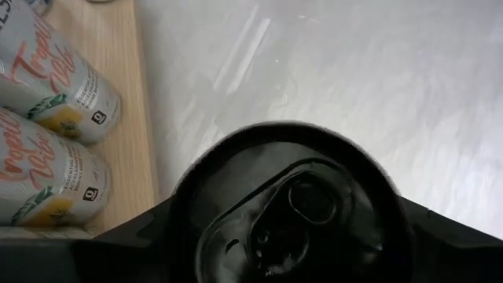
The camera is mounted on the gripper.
Quick sanity check: is the can seen at [56, 91] closer than 0.18m to the end effector tips?
Answer:
yes
